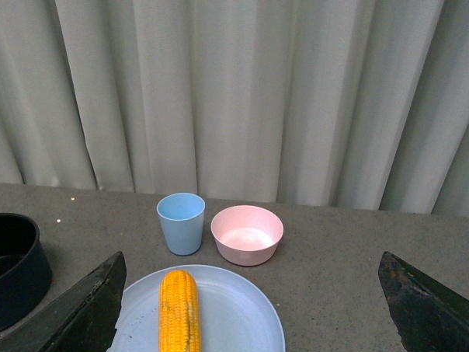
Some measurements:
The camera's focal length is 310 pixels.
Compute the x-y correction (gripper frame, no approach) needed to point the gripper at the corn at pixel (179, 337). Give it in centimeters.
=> left 5 centimeters and down 23 centimeters
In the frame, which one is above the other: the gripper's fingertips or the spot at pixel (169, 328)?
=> the gripper's fingertips
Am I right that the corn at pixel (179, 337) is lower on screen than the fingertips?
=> yes
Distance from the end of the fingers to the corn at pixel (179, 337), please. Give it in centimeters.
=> 27 centimeters
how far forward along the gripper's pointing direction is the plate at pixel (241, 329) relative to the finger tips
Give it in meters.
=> 0.17 meters
